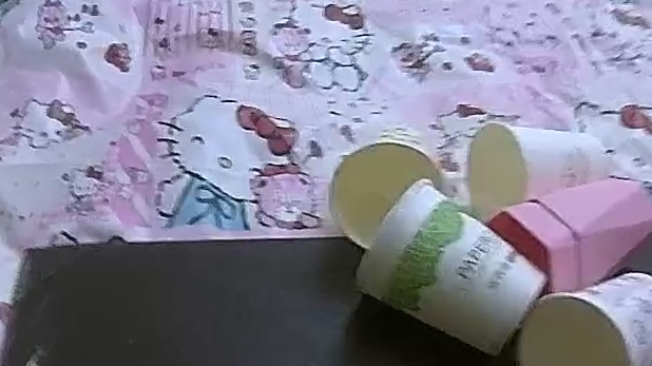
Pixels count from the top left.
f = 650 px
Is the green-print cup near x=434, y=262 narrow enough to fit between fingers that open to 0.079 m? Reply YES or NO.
YES
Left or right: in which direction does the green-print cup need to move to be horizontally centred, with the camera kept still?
left
